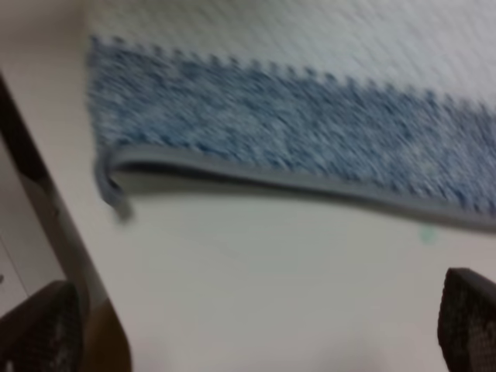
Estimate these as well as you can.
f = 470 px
Input: Which direction, left or right, do you sweep the thin grey hem at (x=133, y=156) to get it closer to the gripper, as the camera sees it?
Output: Right
Input: Would shifting the gripper slightly leftward, as seen by the camera, bring it nearer to the thin grey hem at (x=133, y=156)?
Output: Yes
